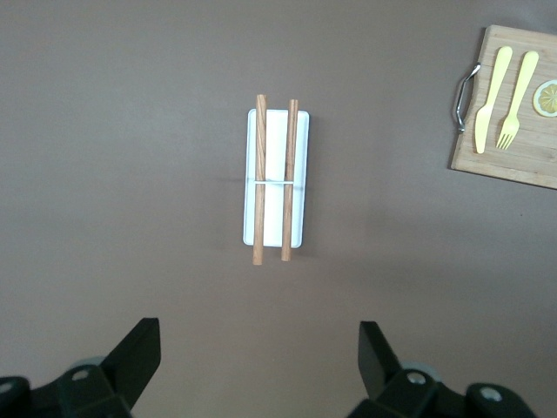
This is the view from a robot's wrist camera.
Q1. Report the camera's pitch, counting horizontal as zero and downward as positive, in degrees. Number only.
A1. 83

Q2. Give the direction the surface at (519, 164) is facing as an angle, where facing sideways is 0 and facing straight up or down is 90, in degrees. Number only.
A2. 88

